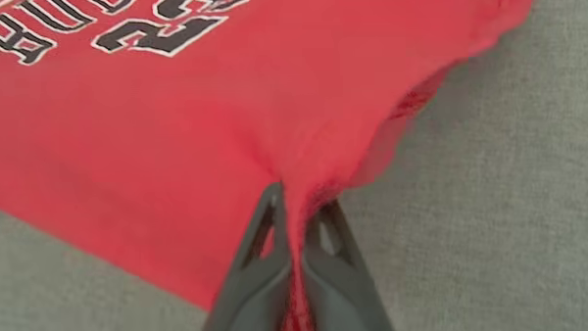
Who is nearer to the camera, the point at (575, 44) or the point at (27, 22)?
point at (575, 44)
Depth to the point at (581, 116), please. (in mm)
202
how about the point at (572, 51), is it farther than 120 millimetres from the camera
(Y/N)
Y
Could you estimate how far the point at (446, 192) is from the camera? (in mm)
208
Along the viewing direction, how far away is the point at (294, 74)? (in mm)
198
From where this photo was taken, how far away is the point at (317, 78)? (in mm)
194
